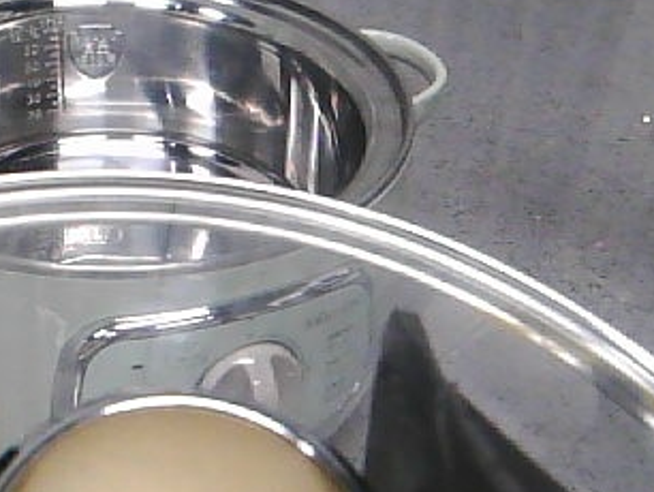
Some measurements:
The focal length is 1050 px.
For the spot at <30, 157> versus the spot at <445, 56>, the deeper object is the spot at <445, 56>.
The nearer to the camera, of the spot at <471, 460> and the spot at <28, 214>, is the spot at <471, 460>.
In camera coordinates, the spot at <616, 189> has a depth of 64.0 cm.
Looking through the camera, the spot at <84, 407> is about 10.5 cm away.
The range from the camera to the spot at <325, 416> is 31.9 cm.
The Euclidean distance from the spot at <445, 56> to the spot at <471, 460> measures 68.5 cm.
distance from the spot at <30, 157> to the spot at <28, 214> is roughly 30.9 cm
